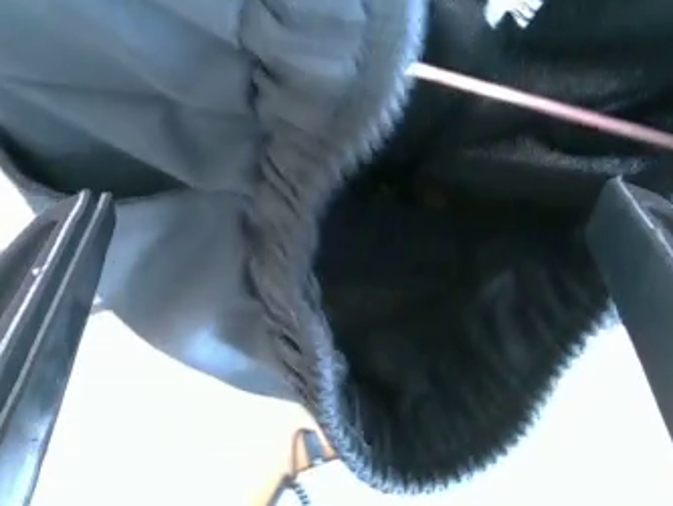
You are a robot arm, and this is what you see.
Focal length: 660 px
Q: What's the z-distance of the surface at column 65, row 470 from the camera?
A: Roughly 115.9 cm
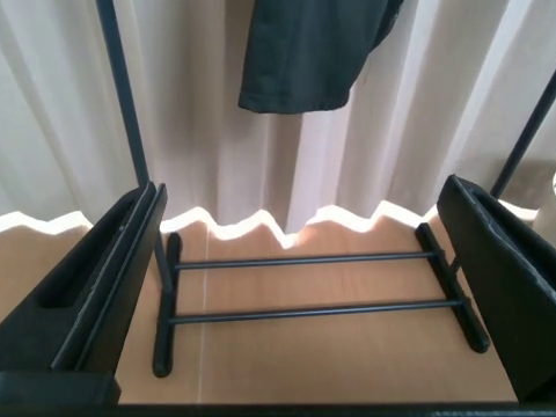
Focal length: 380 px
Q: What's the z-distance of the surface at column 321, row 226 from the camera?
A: Roughly 126.3 cm
